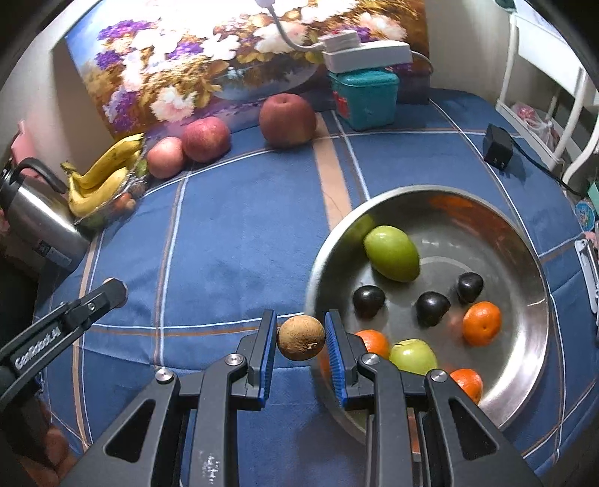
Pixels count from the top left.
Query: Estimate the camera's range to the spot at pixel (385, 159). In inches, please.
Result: 9.9 inches
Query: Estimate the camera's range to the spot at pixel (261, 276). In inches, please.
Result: 8.5 inches
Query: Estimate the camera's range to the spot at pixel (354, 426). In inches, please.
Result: 4.7 inches
